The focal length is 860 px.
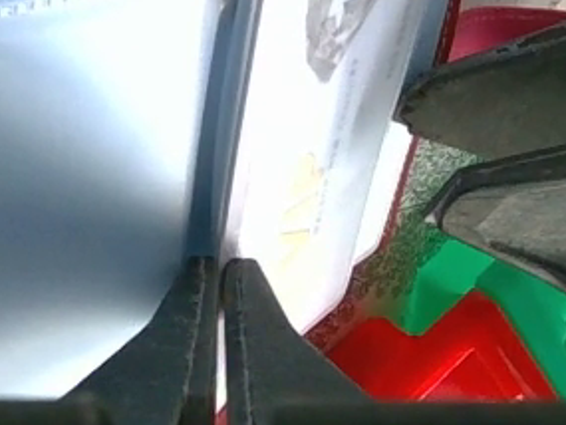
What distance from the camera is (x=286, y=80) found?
5.52 inches

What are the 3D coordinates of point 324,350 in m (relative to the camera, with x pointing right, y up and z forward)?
(0.011, -0.039, 0.249)

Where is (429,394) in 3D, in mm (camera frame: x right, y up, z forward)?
(37, -46, 221)

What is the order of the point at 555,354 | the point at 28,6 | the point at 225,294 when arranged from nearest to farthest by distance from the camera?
1. the point at 28,6
2. the point at 225,294
3. the point at 555,354

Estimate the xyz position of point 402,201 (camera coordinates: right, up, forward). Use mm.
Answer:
(32, 3, 233)

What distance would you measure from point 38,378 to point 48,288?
1.8 centimetres

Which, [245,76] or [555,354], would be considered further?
[555,354]

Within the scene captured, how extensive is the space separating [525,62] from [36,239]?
0.11m

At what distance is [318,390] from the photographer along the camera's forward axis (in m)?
0.09

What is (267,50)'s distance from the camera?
0.433ft

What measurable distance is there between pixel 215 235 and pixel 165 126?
1.07 inches

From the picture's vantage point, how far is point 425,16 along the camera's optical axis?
0.570ft

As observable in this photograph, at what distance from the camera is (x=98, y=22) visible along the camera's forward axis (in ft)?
0.35

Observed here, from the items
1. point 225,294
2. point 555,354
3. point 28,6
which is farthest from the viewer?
point 555,354

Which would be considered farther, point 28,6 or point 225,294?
point 225,294

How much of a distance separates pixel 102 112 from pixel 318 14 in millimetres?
44

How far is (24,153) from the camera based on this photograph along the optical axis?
10.7cm

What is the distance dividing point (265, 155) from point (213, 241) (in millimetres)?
17

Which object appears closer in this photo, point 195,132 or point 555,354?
point 195,132

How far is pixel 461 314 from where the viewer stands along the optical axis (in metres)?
0.23

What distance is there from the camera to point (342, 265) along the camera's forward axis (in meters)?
0.19

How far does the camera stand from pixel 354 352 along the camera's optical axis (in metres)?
0.24

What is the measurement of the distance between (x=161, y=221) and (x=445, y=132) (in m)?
0.08
